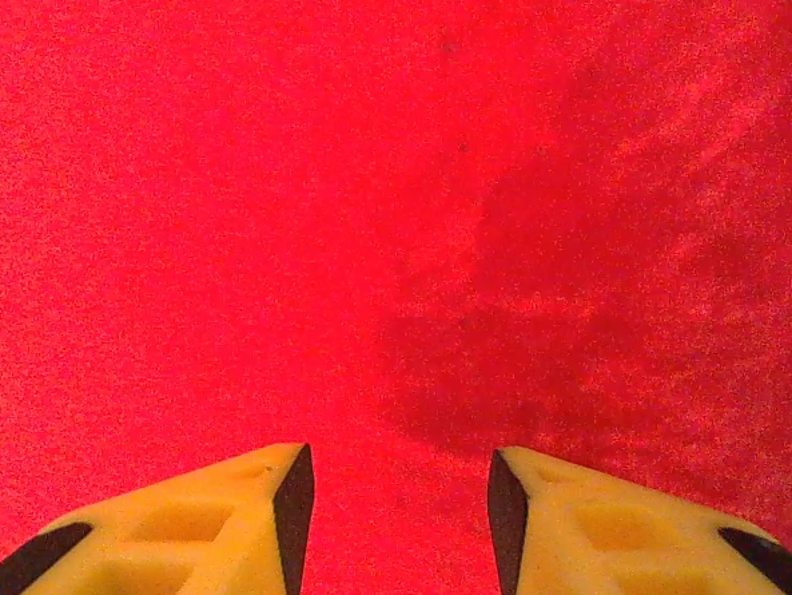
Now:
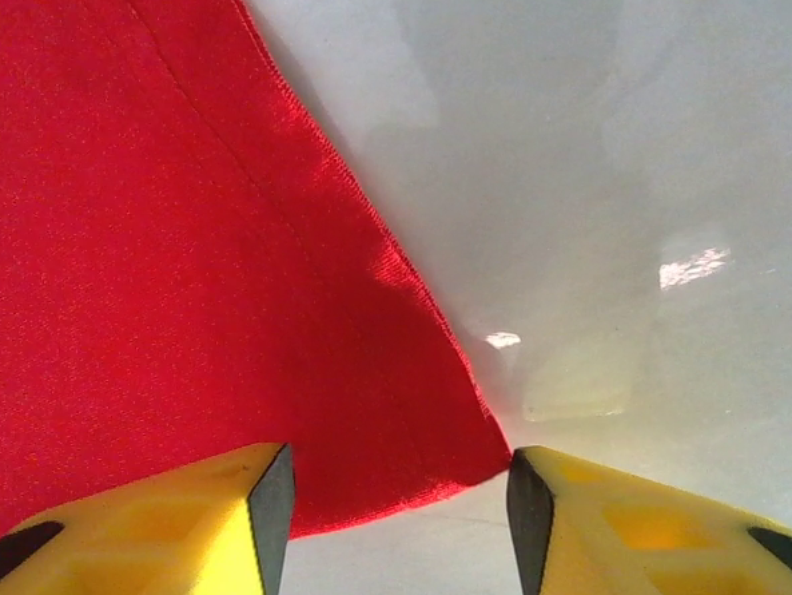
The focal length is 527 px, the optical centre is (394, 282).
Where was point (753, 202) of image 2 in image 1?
out of view
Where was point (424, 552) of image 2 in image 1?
out of view
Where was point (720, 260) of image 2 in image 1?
out of view
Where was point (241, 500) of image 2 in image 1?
on the gripper
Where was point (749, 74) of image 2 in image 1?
out of view
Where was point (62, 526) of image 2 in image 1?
on the gripper
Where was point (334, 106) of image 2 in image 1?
out of view
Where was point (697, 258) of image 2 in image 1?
out of view
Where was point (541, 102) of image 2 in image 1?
out of view
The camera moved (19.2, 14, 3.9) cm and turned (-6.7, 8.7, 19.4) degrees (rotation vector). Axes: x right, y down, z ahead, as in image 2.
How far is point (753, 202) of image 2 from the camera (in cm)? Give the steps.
In image 1: out of view, so can't triangulate
Depth: about 7.4 cm
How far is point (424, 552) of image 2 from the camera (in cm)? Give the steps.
In image 1: out of view, so can't triangulate
Depth: about 12.1 cm
